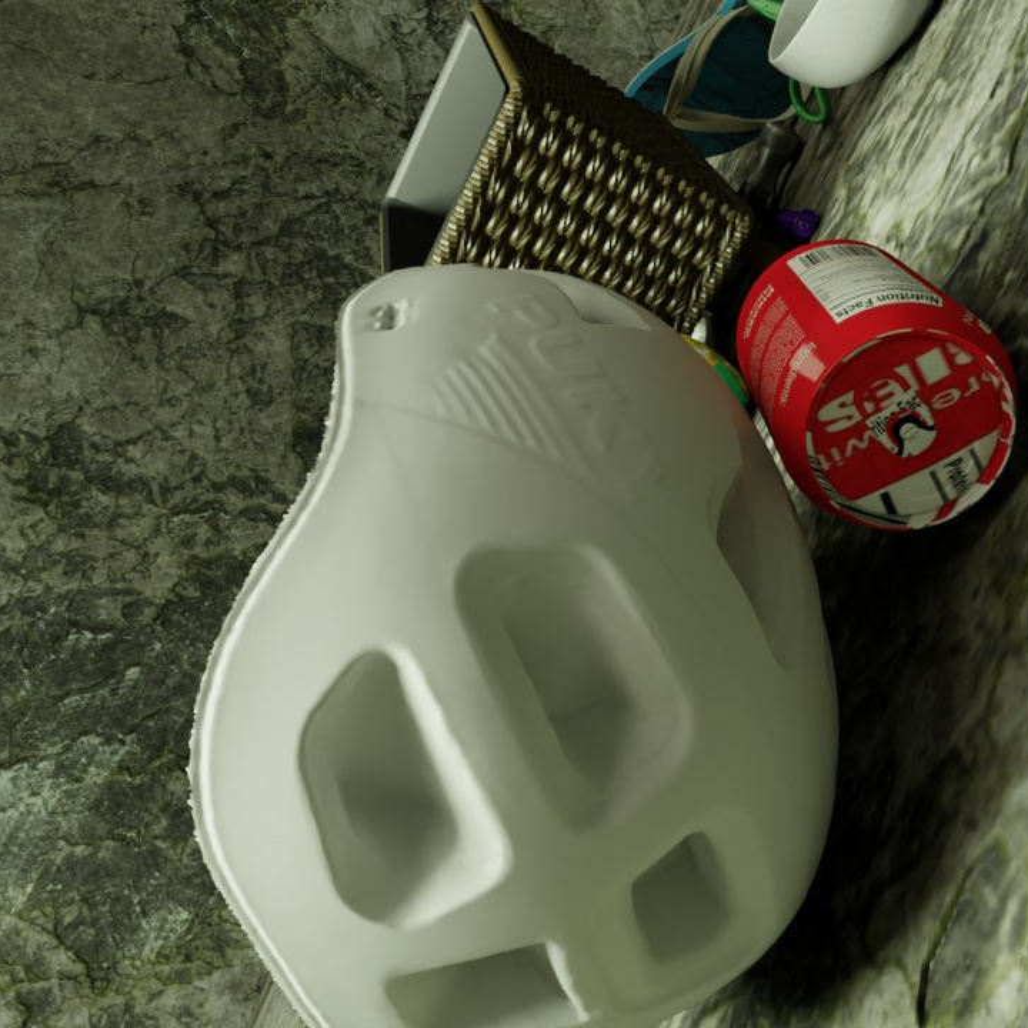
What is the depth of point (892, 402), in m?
0.414
